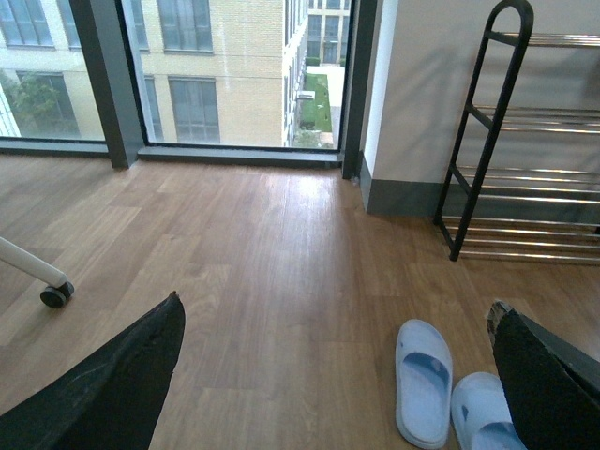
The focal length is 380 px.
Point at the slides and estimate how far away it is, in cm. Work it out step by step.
Pixel: (424, 380)
Edge pixels: (397, 384), (452, 384)
Apparent size = 452 − 397 = 55 px
Actual size ≈ 8.9 cm
Depth = focal length × actual size ÷ apparent size = 380 × 8.9 ÷ 55 = 61.5 cm
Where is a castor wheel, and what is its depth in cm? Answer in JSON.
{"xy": [54, 295], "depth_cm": 77.6}
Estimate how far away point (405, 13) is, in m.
0.82
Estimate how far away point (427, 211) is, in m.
1.09
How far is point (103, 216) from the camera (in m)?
1.15
